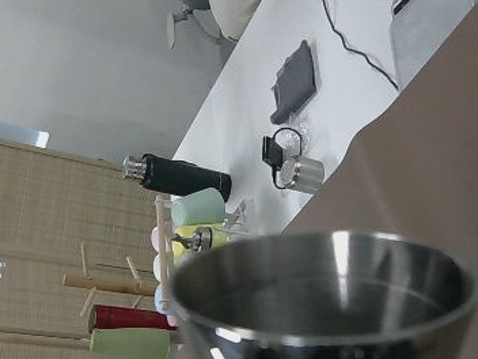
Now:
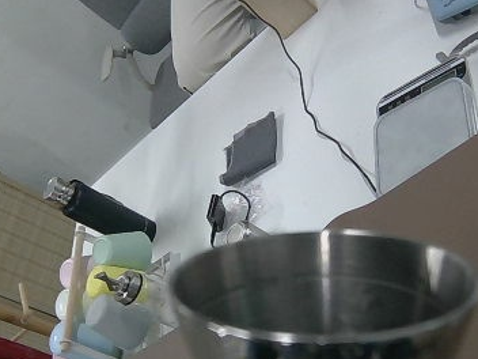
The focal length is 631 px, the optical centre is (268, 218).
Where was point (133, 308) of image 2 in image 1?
hidden
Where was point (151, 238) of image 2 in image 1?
[224, 190]
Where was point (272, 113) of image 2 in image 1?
[304, 42]
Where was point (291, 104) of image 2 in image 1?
[320, 27]
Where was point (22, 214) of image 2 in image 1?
[132, 191]
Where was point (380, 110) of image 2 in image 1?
[395, 11]
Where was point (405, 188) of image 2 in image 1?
[410, 89]
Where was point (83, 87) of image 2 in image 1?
[160, 58]
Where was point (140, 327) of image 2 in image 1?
hidden
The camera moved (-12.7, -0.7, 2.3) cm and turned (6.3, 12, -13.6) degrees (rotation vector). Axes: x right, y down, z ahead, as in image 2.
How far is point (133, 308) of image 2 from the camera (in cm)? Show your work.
Same point in image 1: hidden, so can't triangulate
Estimated depth ≈ 99.5 cm
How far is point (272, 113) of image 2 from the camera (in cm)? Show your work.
Same point in image 1: (304, 42)
Lens distortion: small
Corrected for the turn = (304, 42) rotated by (-6.3, -12, 13.6) degrees = (205, 111)
Disparity in x = 205 - 272 = -67 px
Pixels from centre = 205 - 268 = -63 px
Depth = (focal length * move right - pixels from centre * move ahead) / disparity = (631 * (-12.7) - (-63) * 2.3) / (-67) = (-8013.7 - (-144.9)) / (-67) = -7868.8 / (-67) = 117.4 cm
